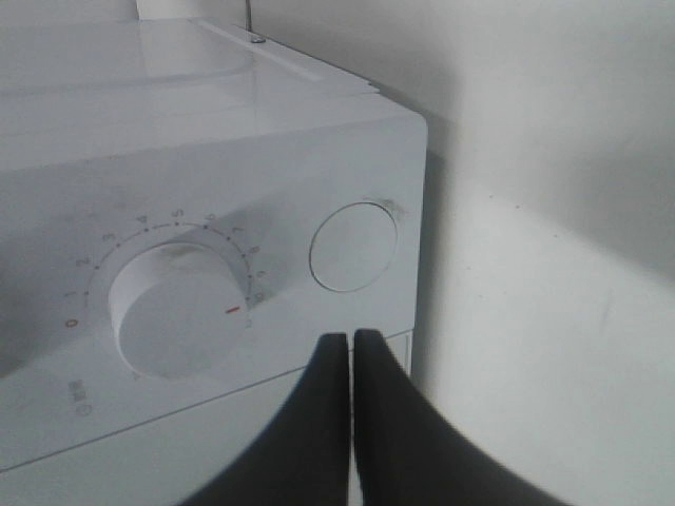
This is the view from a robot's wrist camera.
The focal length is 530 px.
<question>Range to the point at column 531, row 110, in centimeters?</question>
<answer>16.3 centimeters</answer>
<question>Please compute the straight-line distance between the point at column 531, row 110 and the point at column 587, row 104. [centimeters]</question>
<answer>2.1 centimeters</answer>
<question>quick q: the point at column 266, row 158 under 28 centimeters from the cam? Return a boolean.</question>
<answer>True</answer>
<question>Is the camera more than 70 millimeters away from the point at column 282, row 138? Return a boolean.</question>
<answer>True</answer>
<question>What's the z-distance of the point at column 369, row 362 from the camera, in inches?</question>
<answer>3.9 inches</answer>
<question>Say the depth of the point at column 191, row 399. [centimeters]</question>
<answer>18.6 centimeters</answer>
